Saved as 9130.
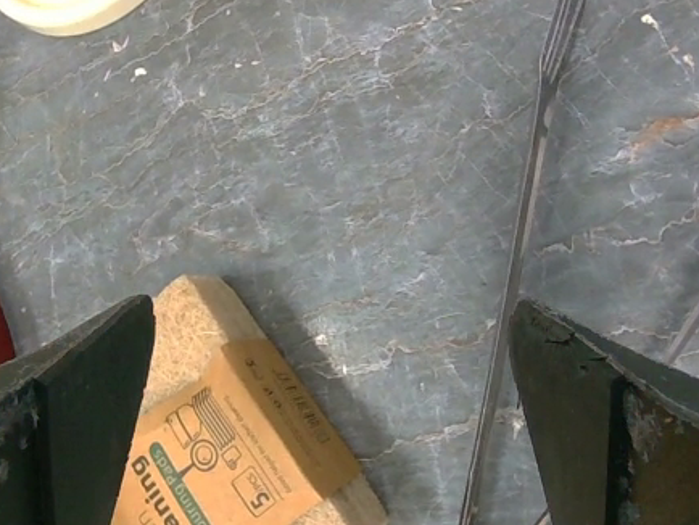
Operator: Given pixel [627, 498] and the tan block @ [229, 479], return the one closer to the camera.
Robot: pixel [627, 498]
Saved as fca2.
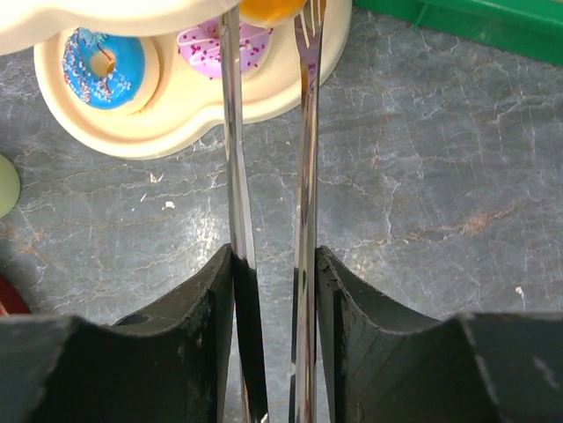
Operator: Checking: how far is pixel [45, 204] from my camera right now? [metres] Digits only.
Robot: 0.290
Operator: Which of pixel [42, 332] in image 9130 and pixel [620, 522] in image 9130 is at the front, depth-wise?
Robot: pixel [620, 522] in image 9130
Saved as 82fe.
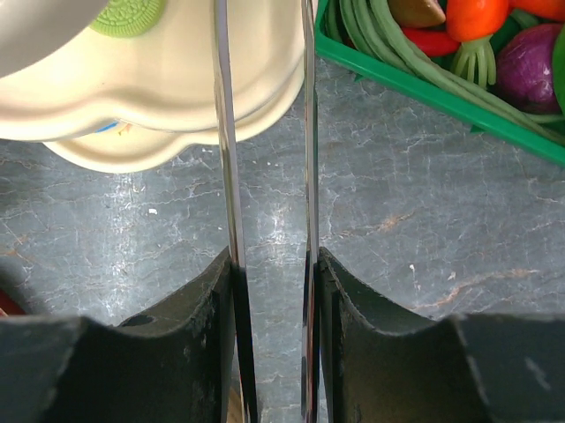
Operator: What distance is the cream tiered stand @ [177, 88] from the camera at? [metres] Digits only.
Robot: 0.177
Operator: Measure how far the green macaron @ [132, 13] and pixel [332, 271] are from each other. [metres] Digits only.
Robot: 0.156
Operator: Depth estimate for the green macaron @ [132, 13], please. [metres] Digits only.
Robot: 0.167
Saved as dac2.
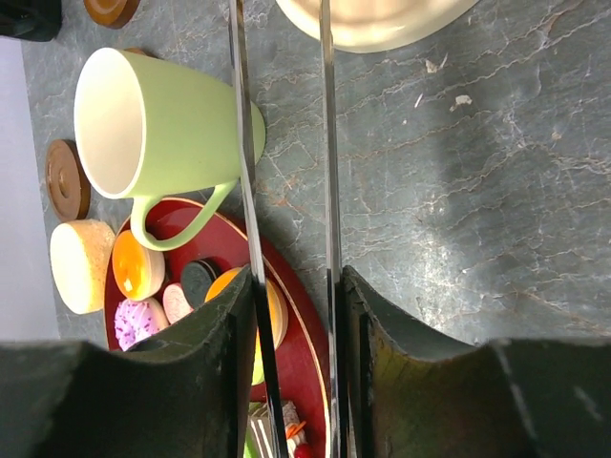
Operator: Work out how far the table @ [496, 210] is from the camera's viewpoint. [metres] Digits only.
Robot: 0.187
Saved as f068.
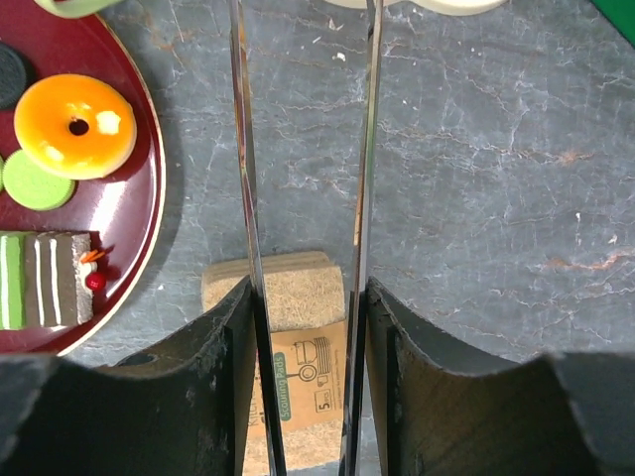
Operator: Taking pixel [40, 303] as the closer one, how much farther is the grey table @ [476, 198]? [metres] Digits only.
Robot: 0.084
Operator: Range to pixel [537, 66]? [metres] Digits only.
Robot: 0.345
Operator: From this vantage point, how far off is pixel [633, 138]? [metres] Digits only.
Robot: 0.370
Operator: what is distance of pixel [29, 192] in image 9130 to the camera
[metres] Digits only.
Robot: 0.378
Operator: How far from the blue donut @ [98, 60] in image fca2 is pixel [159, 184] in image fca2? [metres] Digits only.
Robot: 0.098
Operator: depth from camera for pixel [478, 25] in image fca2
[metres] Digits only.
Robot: 0.215
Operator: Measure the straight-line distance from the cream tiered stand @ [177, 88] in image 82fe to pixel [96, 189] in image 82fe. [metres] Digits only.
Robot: 0.184
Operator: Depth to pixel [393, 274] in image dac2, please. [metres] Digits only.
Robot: 0.225
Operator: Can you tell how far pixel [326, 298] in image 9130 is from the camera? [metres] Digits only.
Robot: 0.311
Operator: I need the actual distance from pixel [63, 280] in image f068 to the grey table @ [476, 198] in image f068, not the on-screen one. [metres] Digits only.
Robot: 0.334
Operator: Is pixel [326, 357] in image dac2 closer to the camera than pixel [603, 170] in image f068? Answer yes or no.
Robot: Yes
